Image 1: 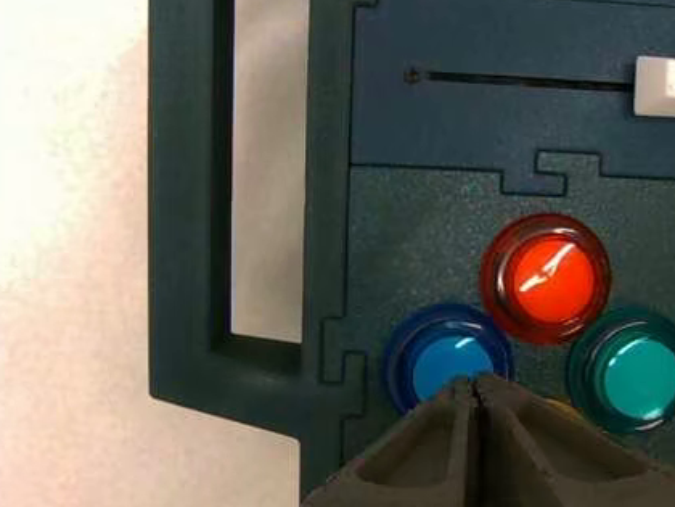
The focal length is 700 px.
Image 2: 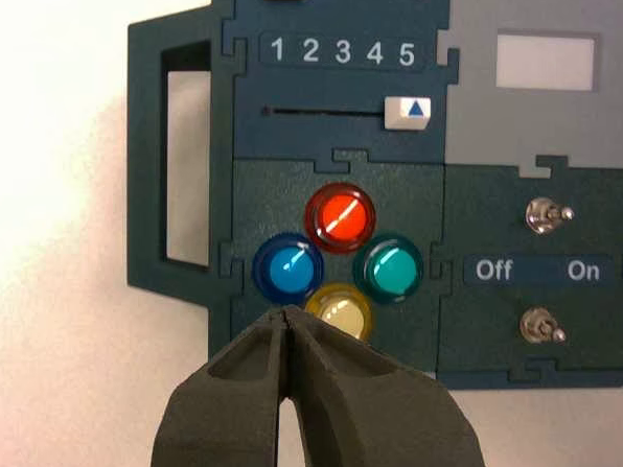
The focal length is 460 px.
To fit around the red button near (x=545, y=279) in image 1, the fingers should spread 1.3 in.
